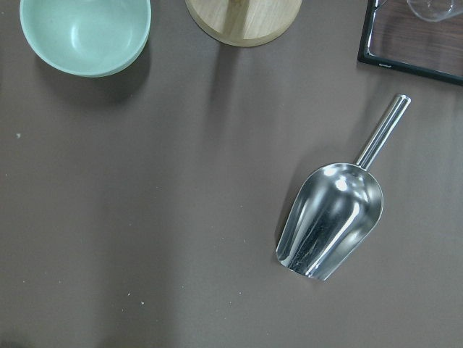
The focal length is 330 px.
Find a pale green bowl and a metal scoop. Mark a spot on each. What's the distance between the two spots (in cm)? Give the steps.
Pale green bowl: pixel (85, 38), depth ≈ 39.9 cm
Metal scoop: pixel (336, 209), depth ≈ 39.7 cm
Gap in the image plane ≈ 36.2 cm
Depth gap = 39.9 - 39.7 = 0.2 cm
Total distance = sqrt(gap in the image plane^2 + depth gap^2) = sqrt(36.2^2 + 0.2^2) = 36.2 cm
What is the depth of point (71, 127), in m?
0.40
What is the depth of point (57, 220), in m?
0.40
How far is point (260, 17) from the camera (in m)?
0.41
